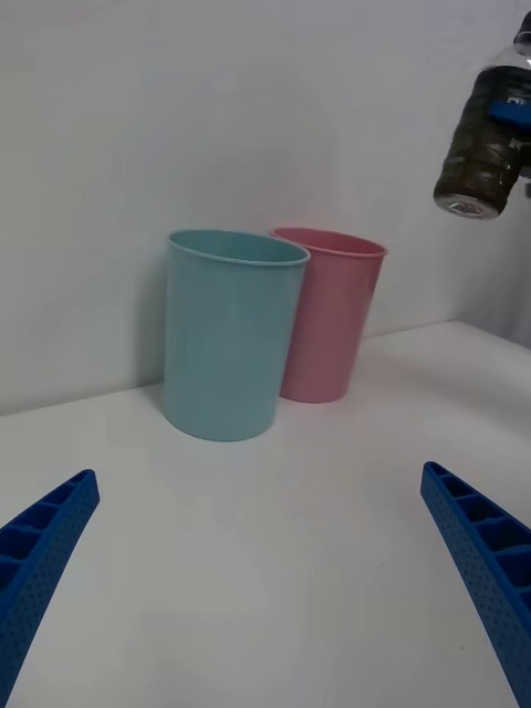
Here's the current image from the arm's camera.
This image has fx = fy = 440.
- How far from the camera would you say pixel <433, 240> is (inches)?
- about 34.1 in
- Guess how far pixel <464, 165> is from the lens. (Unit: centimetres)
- about 34.2 cm
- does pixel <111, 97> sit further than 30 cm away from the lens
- yes
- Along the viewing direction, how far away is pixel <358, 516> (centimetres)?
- about 40.8 cm
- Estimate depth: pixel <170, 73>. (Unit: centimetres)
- about 47.5 cm
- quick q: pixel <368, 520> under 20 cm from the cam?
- no
